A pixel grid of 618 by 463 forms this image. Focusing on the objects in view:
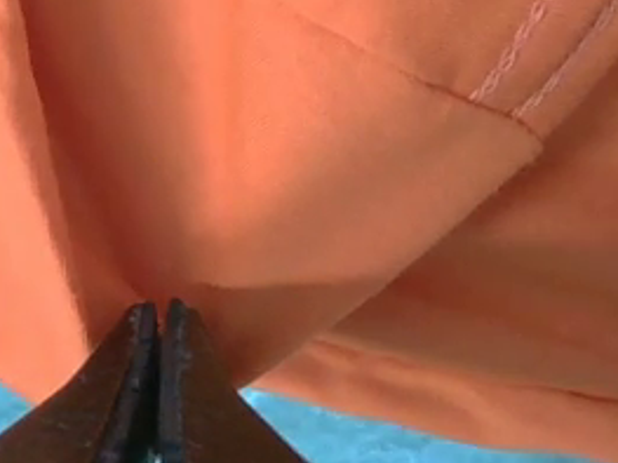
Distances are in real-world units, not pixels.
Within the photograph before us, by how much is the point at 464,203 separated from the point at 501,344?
0.104 ft

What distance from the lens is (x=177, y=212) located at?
0.143 m

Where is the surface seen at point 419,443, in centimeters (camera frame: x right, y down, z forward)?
(2.1, 4.1, 18.2)

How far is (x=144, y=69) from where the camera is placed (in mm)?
141

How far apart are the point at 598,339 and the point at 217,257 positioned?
0.193 ft

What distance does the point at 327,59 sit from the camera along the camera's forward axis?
0.123 m

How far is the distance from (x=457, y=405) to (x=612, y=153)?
0.051 meters

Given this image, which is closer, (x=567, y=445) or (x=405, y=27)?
(x=405, y=27)

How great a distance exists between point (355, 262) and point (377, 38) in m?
0.033

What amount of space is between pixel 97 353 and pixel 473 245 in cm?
5.9

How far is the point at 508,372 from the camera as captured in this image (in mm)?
151

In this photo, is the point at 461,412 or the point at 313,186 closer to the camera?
the point at 313,186

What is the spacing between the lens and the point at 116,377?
10.9 centimetres

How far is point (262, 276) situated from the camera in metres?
0.139

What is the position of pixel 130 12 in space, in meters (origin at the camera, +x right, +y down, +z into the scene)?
(-0.028, -0.034, 0.139)

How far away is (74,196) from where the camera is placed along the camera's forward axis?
142mm

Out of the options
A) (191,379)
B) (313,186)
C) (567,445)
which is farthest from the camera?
(567,445)

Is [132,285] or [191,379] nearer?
[191,379]

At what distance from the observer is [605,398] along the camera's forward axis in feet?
0.491

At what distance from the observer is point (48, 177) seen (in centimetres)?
13.7

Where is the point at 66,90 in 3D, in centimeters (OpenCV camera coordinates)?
(-3.9, -2.2, 14.3)

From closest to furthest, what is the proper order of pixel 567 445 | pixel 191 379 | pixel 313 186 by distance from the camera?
pixel 191 379 < pixel 313 186 < pixel 567 445

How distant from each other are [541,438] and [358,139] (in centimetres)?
6.5
